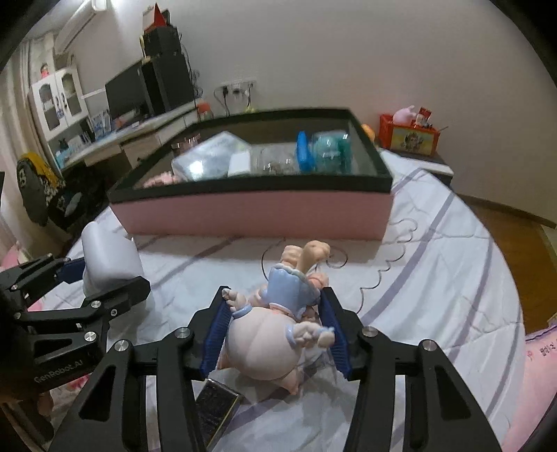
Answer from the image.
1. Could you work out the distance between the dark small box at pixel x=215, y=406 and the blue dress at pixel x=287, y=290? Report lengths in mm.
75 mm
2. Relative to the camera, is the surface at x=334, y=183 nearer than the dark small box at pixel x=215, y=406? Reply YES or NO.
NO
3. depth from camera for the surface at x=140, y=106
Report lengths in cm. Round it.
110 cm
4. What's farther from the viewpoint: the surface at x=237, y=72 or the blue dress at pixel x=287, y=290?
The surface at x=237, y=72
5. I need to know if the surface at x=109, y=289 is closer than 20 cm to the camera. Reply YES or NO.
YES
